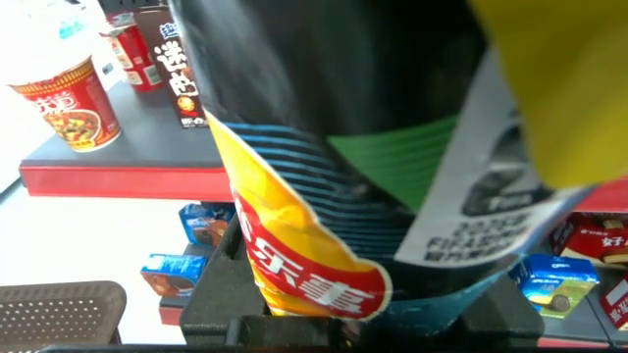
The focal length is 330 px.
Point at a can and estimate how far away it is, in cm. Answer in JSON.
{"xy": [69, 98], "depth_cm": 35.8}
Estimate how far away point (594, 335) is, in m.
0.58
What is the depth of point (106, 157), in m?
0.38
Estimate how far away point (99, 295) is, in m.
0.31
